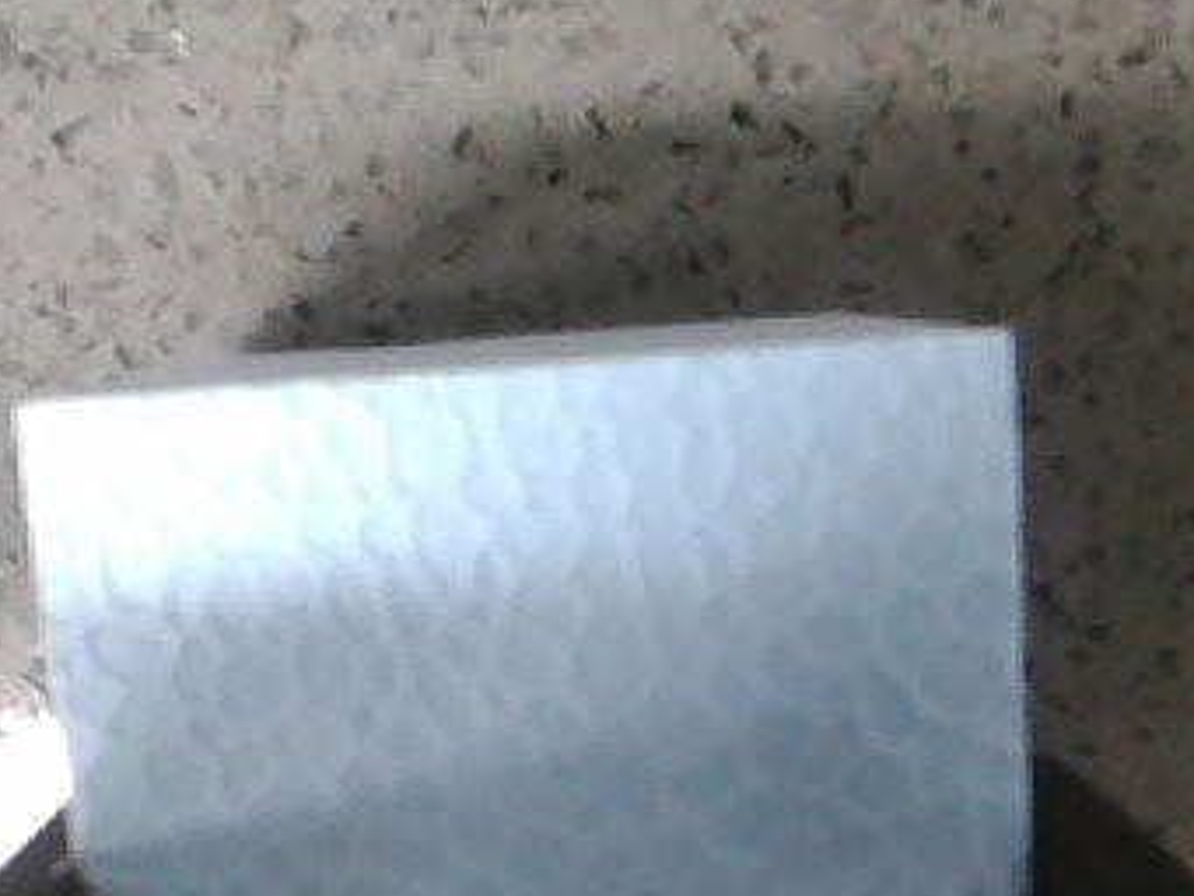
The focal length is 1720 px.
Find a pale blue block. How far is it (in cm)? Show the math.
Location: (540, 701)
Opposite edges: (85, 860), (1025, 791)
Size in pixels = sqrt((1025 - 85)^2 + (860 - 791)^2) = 943 px
Physical size ≈ 5.6 cm
Depth = focal length * physical size / size in pixels = 1720 * 5.6 / 943 = 10.2 cm
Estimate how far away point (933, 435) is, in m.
0.102
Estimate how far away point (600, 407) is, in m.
0.103
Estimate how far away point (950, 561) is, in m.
0.102
